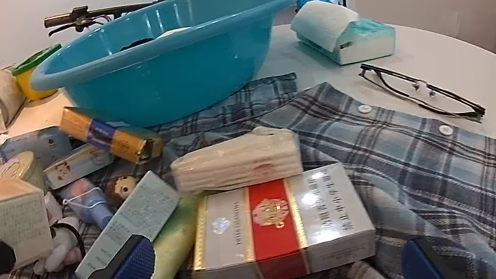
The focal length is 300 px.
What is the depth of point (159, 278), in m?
0.14
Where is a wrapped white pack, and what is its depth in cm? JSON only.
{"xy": [236, 159], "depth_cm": 16.7}
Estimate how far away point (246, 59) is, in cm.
28.5
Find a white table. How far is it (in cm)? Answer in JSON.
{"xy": [492, 72], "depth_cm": 29.9}
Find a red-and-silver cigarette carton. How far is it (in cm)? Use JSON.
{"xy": [281, 221], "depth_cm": 14.3}
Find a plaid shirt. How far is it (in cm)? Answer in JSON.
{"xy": [444, 178], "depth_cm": 18.5}
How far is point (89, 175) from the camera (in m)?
0.24
